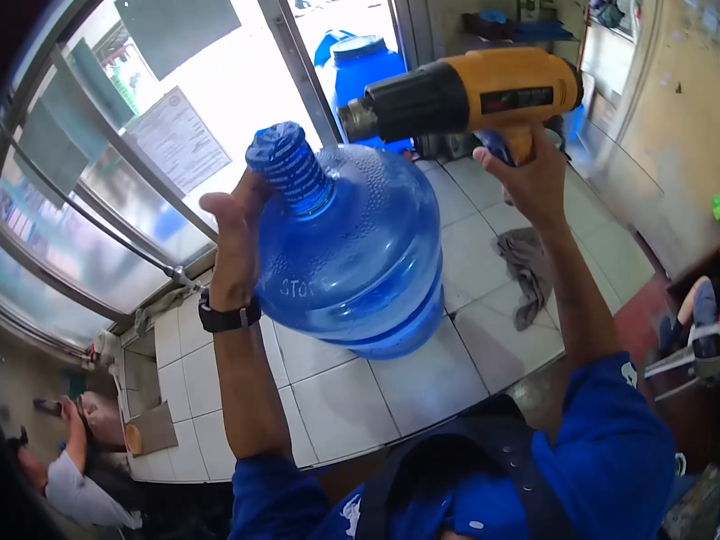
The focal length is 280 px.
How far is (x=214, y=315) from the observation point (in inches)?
9.59

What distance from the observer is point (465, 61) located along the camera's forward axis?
0.168 metres

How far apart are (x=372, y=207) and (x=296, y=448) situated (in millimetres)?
572

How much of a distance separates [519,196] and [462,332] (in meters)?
0.369

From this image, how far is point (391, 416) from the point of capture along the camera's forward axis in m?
0.517

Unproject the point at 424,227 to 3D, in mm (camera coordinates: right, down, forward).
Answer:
(66, -44, 278)

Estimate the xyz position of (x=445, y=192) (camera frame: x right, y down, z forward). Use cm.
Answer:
(22.8, -21.2, 70.7)

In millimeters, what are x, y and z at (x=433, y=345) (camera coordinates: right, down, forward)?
(153, 160, 556)

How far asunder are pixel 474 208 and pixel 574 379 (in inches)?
19.86

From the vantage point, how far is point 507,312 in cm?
53.0

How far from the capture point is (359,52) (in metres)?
0.463

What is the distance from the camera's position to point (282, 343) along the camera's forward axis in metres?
0.662

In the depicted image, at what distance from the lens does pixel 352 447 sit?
51.3cm

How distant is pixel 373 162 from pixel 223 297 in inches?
8.40

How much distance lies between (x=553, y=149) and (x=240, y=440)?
19.44 inches

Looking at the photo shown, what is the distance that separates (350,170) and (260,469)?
360 mm

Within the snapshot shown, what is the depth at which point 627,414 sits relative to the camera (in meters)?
0.144

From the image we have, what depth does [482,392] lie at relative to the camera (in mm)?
481
